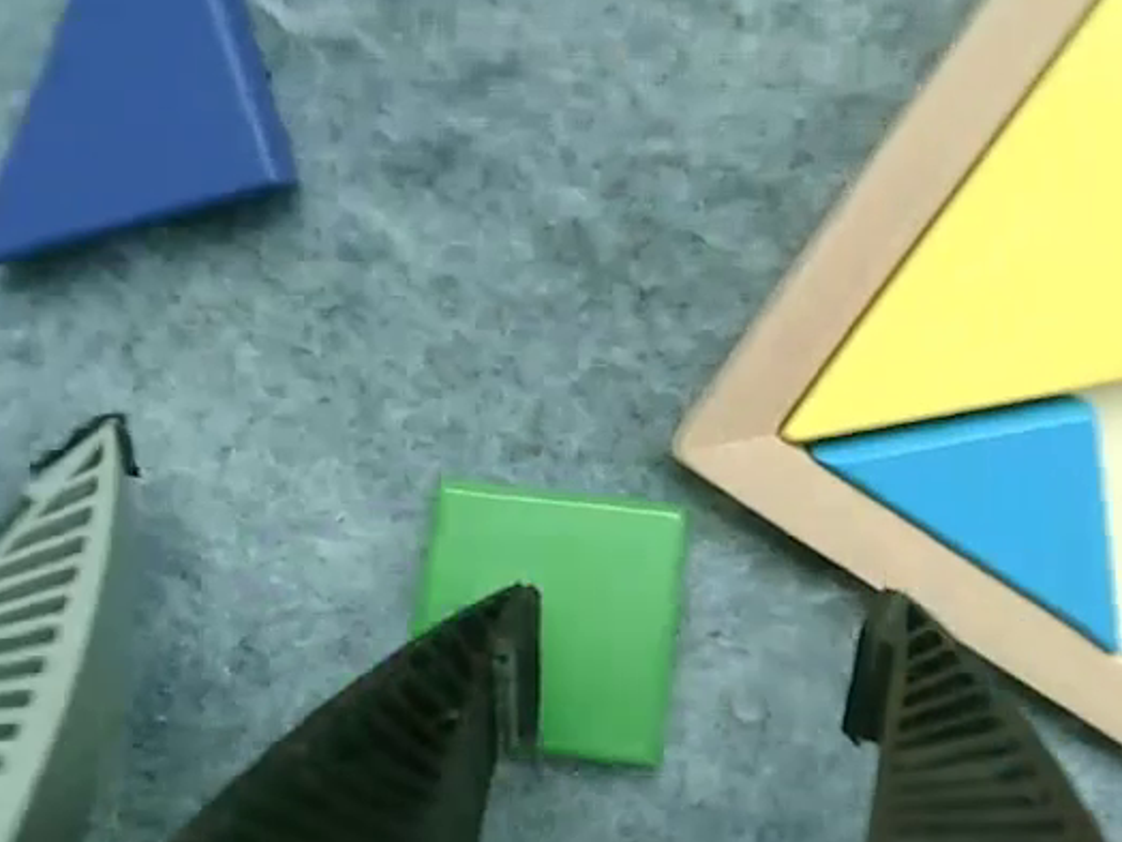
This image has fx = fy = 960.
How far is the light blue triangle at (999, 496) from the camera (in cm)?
13.0
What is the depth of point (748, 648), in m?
0.15
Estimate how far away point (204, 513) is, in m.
0.15
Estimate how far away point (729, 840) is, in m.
0.15
